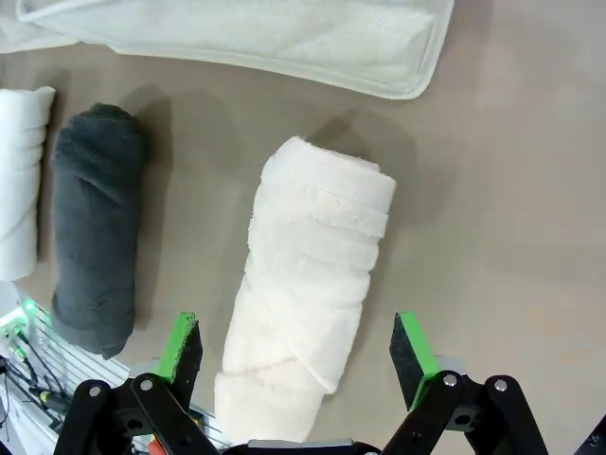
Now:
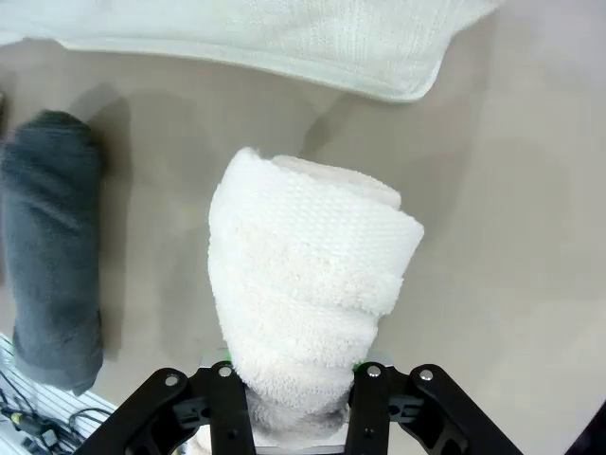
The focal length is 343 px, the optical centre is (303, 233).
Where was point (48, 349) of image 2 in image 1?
[83, 309]
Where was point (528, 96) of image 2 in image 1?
[522, 93]
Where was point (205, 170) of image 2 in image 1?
[234, 159]
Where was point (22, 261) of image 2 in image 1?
[69, 228]
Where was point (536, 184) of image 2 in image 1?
[532, 176]
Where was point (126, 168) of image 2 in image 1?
[166, 156]
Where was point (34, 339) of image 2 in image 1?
[72, 300]
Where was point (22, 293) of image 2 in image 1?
[66, 257]
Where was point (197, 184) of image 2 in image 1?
[227, 171]
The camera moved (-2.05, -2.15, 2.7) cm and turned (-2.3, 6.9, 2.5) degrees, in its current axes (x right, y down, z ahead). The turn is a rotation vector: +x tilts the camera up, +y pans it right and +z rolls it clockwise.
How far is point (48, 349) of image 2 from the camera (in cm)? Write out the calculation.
In image 1: (83, 309)
Lens distortion: too large to triangulate
Depth by eye ≈ 18.6 cm
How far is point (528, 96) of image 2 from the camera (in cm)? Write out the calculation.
In image 1: (522, 93)
Lens distortion: too large to triangulate
Depth by eye ≈ 16.9 cm
